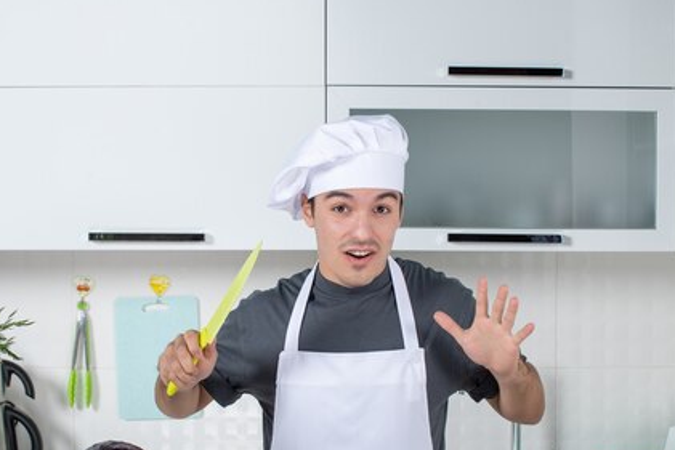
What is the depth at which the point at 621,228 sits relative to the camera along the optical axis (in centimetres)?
292

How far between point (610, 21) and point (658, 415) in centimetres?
105

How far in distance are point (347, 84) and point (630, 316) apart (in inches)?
40.0

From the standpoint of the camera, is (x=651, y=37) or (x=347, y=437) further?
(x=651, y=37)

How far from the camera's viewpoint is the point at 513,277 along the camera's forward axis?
128 inches

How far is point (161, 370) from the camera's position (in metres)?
2.07

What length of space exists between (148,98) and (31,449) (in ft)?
3.15

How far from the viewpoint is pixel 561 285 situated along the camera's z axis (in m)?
3.26

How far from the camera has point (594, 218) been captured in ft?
9.58

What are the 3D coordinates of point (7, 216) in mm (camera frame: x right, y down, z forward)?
(-749, -18, 2841)

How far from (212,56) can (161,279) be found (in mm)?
654

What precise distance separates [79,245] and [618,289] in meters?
1.39

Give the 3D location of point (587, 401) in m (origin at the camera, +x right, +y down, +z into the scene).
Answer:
(0.65, 0.46, 3.26)

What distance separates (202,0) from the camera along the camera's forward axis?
285 centimetres

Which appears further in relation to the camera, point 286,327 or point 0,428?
point 0,428

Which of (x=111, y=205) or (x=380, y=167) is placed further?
(x=111, y=205)

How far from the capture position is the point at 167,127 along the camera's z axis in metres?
2.85

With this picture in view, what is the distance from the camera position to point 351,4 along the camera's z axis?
9.37 feet

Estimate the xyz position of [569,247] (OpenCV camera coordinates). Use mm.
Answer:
(534, 52, 2895)

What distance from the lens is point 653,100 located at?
2.91 metres

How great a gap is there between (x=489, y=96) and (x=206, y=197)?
0.68 m
